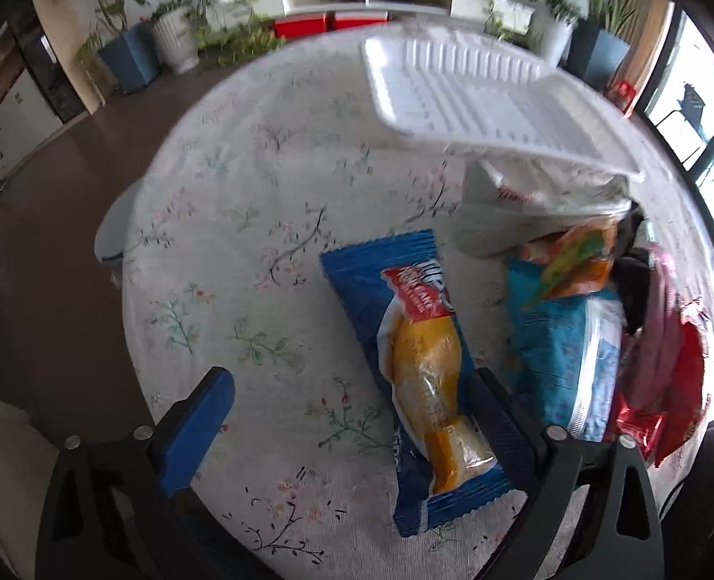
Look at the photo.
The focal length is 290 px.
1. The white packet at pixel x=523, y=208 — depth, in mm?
140 mm from the camera.
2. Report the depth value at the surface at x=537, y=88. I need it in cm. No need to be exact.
The surface at x=537, y=88 sits about 26 cm away.
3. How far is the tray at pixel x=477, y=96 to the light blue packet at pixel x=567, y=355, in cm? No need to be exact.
The distance is about 28 cm.
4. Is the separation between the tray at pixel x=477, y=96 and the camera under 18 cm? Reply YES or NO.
NO
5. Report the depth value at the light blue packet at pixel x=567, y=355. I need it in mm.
That's 106 mm.
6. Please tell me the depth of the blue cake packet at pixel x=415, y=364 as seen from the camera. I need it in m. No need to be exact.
I'd estimate 0.12 m.
